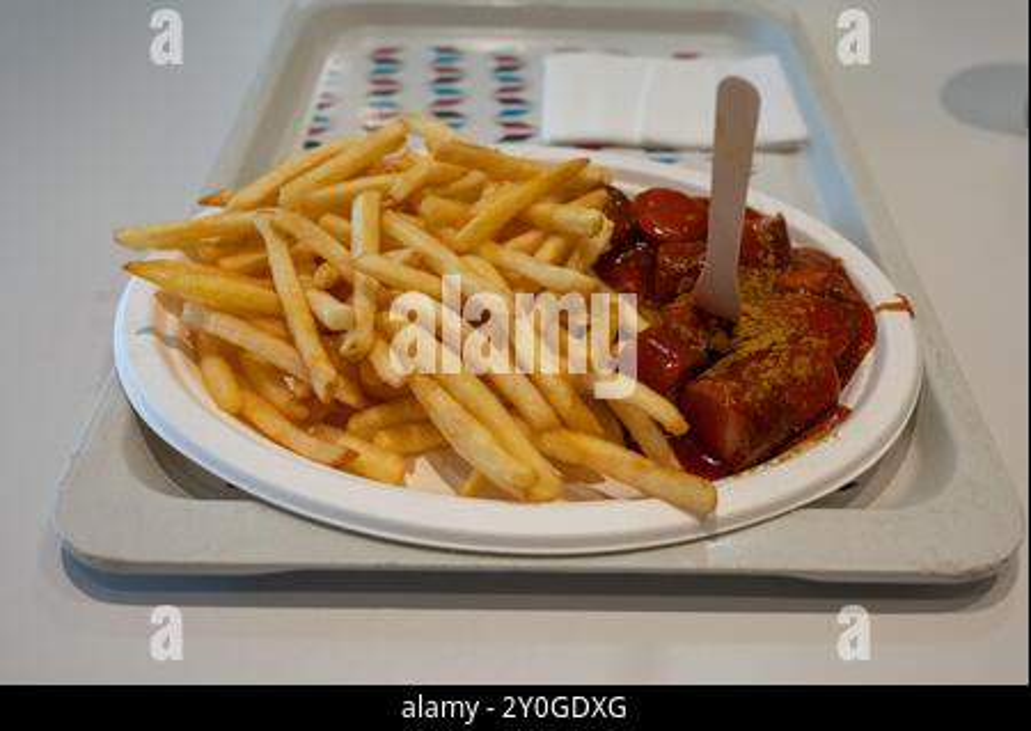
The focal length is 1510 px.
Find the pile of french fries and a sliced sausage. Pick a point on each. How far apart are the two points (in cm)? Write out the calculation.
Pile of french fries: at (340, 328), depth: about 46.6 cm
Sliced sausage: at (759, 402), depth: about 46.9 cm
Gap in the image plane: about 13.2 cm
Depth gap = 46.9 - 46.6 = 0.3 cm
Distance = sqrt(gap in the image plane^2 + depth gap^2) = sqrt(13.2^2 + 0.3^2) = 13.2 cm
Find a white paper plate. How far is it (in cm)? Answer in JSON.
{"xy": [521, 525], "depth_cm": 44.0}
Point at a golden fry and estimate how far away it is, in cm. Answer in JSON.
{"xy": [298, 312], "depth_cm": 47.3}
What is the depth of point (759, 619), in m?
0.453
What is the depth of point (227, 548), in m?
0.444
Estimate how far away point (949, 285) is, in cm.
59.4
